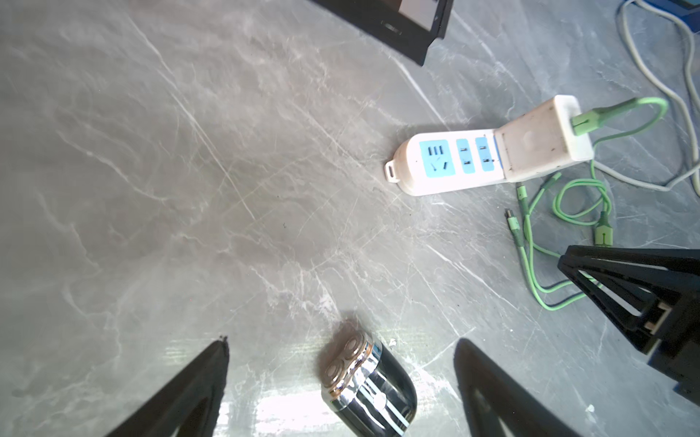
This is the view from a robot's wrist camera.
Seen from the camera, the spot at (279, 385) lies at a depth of 188 mm.
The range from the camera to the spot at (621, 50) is 402 mm.
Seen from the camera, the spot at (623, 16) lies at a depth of 412 mm.
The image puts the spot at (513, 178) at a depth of 241 mm.
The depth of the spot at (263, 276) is 197 mm.
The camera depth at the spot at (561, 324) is 273 mm.
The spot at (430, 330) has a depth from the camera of 229 mm.
